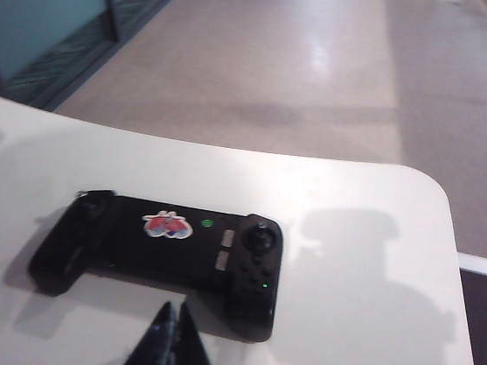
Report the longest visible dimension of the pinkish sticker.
About 4.5 cm, I think.
